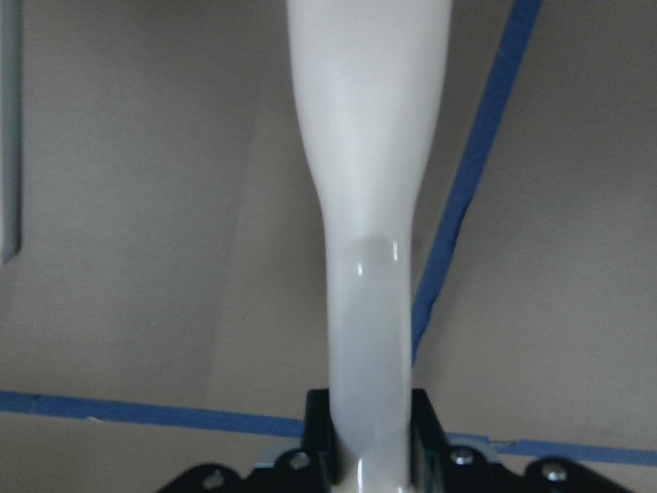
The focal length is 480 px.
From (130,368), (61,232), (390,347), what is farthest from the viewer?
(130,368)

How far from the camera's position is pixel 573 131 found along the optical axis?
0.179 meters

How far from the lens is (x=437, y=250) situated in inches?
7.39

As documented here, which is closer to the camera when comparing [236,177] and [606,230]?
[236,177]

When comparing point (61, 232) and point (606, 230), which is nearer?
point (61, 232)

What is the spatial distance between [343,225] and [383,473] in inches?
2.75

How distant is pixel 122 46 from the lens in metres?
0.145

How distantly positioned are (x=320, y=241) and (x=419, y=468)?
84mm

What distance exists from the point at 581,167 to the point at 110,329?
190 mm

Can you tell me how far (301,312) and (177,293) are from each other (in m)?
0.048

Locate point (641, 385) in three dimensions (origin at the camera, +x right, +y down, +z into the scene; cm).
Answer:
(15.3, 6.7, 23.3)

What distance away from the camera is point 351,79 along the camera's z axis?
0.385 feet

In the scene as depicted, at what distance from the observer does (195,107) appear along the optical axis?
0.155 meters

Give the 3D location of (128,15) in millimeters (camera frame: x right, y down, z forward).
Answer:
(-60, -70, 143)

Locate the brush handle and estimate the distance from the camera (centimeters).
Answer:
(370, 205), 12.3 centimeters

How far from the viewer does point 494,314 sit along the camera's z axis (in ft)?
0.667

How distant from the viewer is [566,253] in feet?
0.648

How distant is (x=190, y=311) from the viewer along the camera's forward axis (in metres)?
0.181
